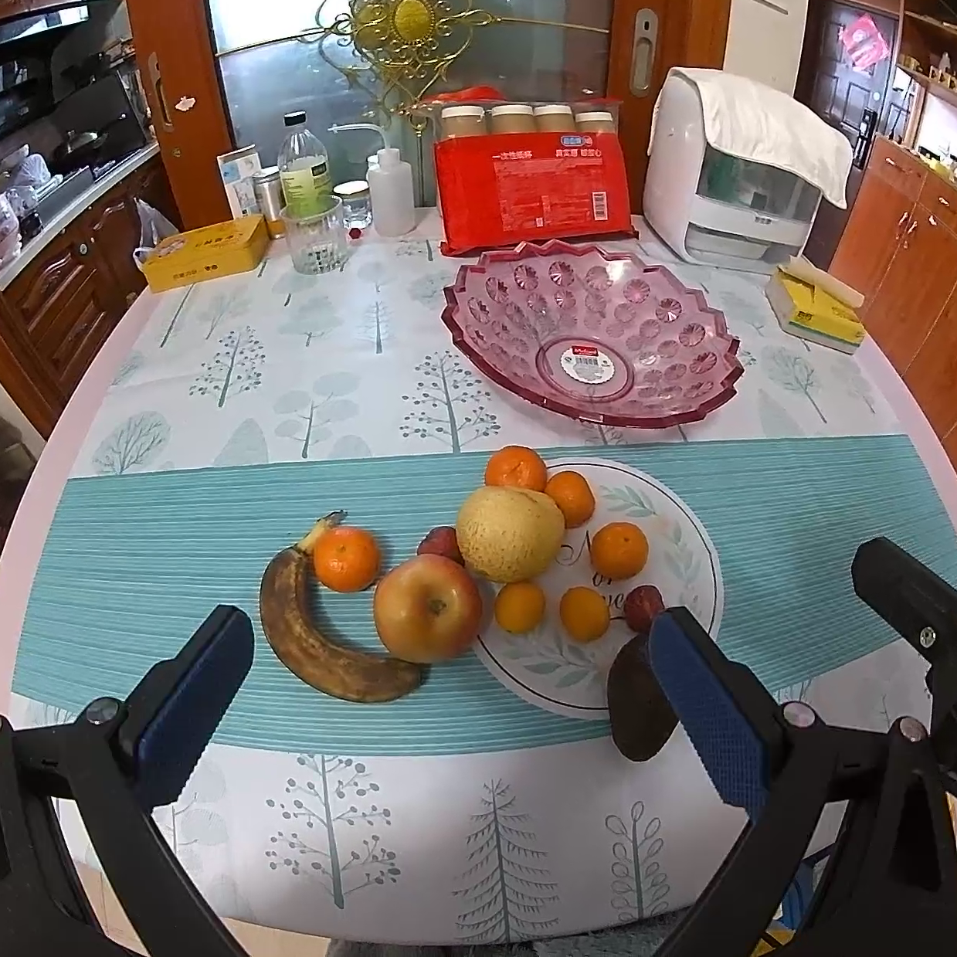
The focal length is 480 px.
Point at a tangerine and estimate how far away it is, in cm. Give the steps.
Location: (347, 554)
Opposite edges: (313, 559), (380, 559)
Size in pixels = 380 − 313 = 67 px
Physical size ≈ 4.4 cm
Depth = focal length × physical size ÷ size in pixels = 480 × 4.4 ÷ 67 = 31.5 cm
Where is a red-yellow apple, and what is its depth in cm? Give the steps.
Location: (425, 606)
Opposite edges: (379, 637), (475, 584)
Size in pixels = √((475 − 379)² + (637 − 584)²) = 110 px
Physical size ≈ 6.3 cm
Depth = focal length × physical size ÷ size in pixels = 480 × 6.3 ÷ 110 = 27.5 cm
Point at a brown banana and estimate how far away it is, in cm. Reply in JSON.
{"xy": [352, 676], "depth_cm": 25.9}
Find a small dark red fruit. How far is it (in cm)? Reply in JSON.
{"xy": [643, 602], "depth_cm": 27.8}
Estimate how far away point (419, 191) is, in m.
0.69
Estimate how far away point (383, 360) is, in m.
0.45
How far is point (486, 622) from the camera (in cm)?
30.4
